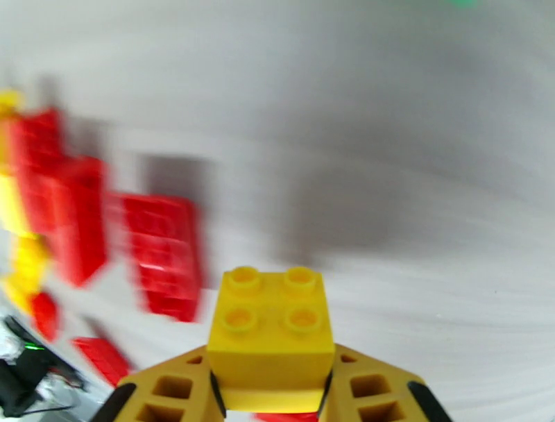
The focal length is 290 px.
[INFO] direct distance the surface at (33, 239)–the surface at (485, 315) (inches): 11.3
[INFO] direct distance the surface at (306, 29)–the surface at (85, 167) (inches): 4.4
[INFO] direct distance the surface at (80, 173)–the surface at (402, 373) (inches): 5.6
